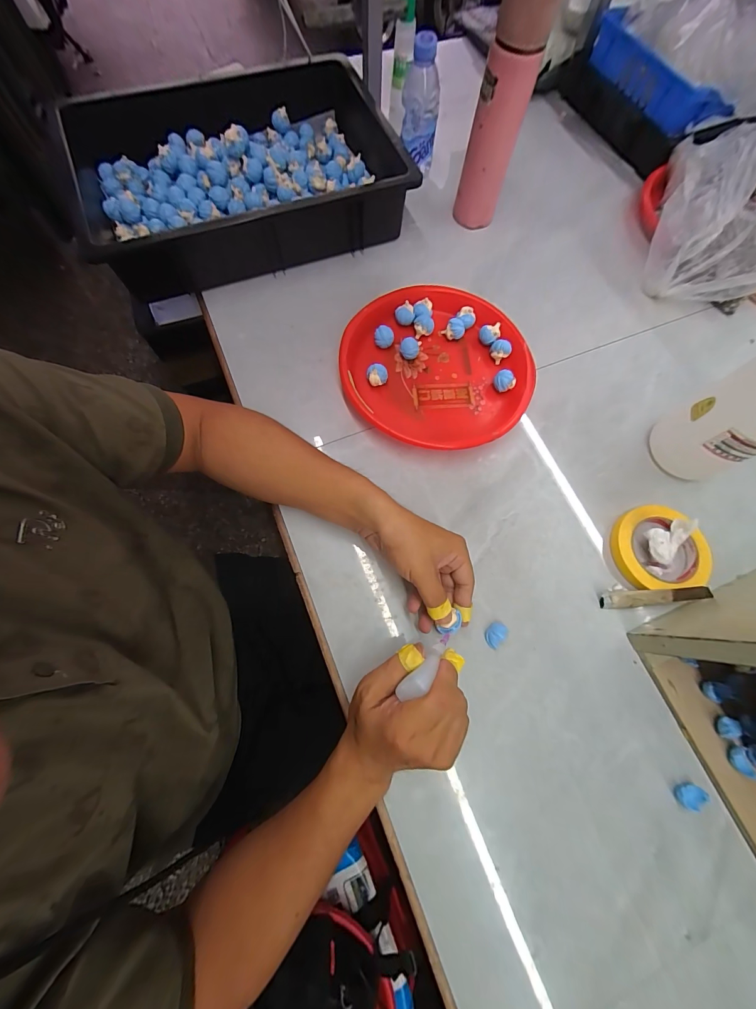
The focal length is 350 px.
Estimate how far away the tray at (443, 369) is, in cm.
48.3
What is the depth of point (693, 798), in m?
0.344
